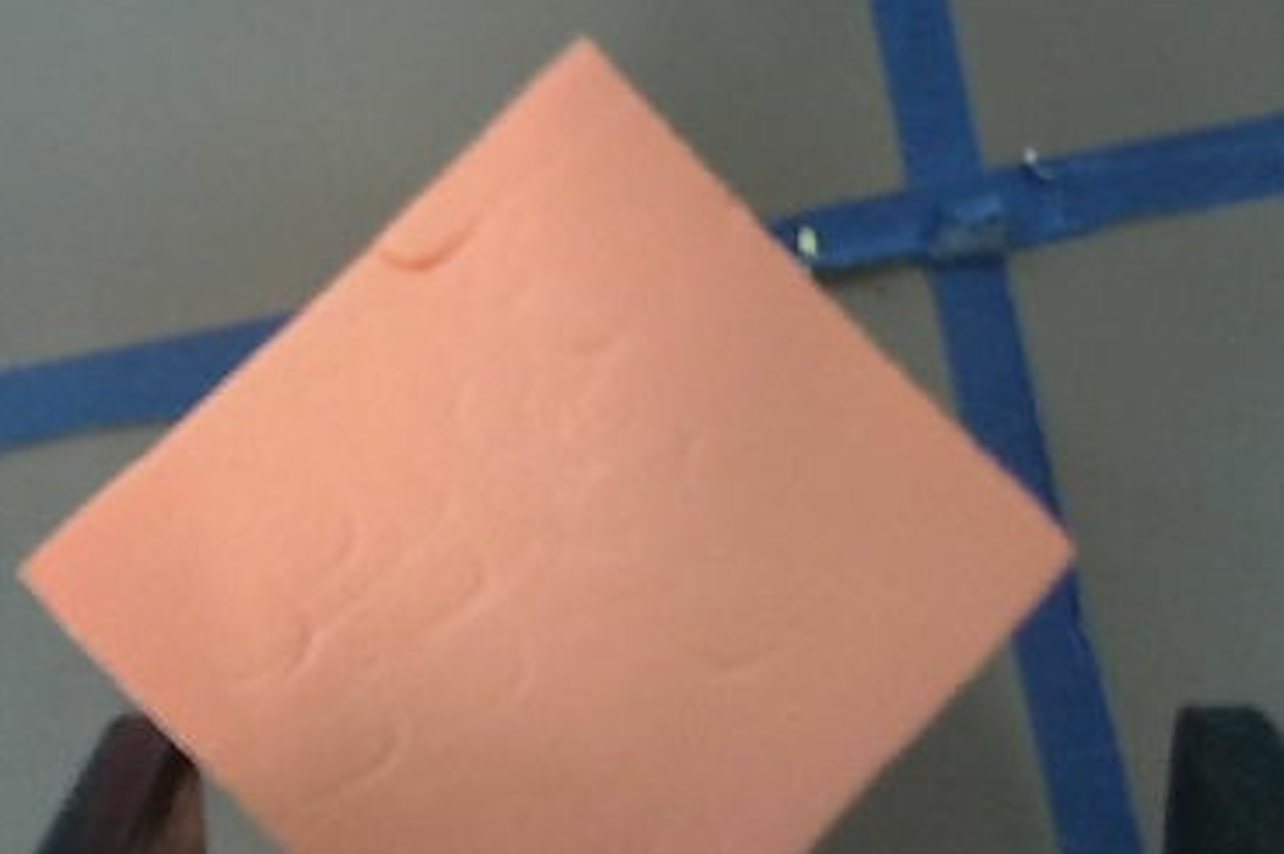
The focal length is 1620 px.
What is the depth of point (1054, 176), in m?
0.209
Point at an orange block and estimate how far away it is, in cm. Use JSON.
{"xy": [561, 565], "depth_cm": 13.4}
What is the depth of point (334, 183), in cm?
20.1
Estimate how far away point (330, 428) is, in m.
0.136
